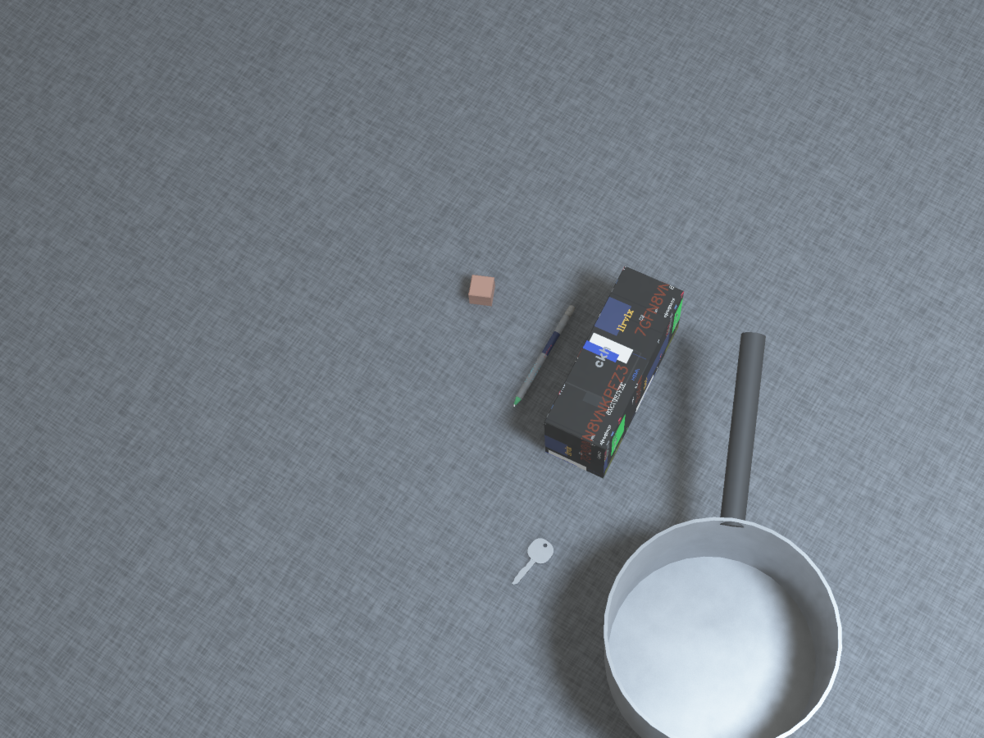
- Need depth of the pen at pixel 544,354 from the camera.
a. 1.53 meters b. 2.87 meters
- a
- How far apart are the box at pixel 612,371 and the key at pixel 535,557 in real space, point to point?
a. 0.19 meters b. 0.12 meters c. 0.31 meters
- a
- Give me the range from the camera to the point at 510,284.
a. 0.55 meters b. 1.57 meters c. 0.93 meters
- b
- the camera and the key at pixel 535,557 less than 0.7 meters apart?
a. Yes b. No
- b
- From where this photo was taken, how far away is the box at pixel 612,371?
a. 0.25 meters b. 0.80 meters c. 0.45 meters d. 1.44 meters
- d
